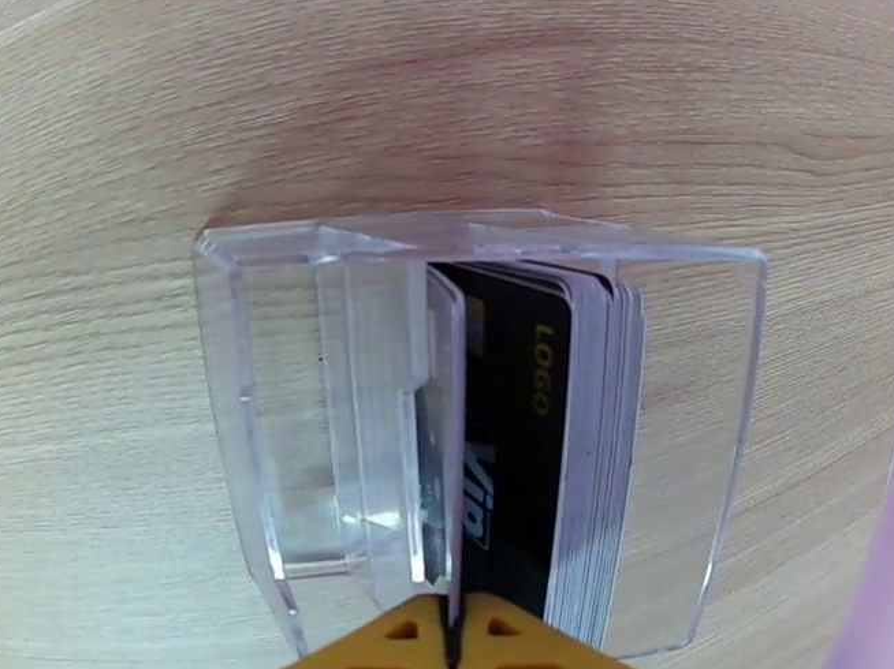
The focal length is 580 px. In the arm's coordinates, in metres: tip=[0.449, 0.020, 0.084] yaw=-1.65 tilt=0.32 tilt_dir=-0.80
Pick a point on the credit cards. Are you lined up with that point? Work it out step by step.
Credit cards: at (592, 452)
Going straight down, the gripper lands at: (399, 446)
Gap right in the picture ~ 0.023 m
Gap up in the picture ~ 0.028 m
Picture right, in the arm's axes = (cos(yaw), sin(yaw)) = (cos(-1.65), sin(-1.65)) = (-0.079, -0.997)
Picture up, in the arm's axes = (-sin(yaw), cos(yaw)) = (0.997, -0.079)
Move = gap right * picture right + gap up * picture up = 0.023 * (-0.079, -0.997) + 0.028 * (0.997, -0.079) = (0.026, -0.025) m
Goal = tip + move = (0.449, 0.020) + (0.026, -0.025) = (0.475, -0.005) m
Distance to move = sqrt(0.026**2 + (-0.025)**2) = 0.036 m
Lined up (within 0.02 m)? 0.036 >= 0.02, so no
